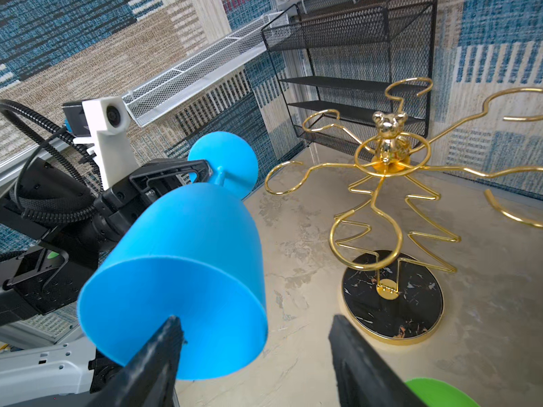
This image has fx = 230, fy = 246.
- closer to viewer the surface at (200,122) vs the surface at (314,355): surface at (314,355)
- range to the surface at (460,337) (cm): 36
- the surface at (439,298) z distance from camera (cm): 39
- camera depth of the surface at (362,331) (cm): 41
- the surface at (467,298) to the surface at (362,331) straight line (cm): 17
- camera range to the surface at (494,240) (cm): 44
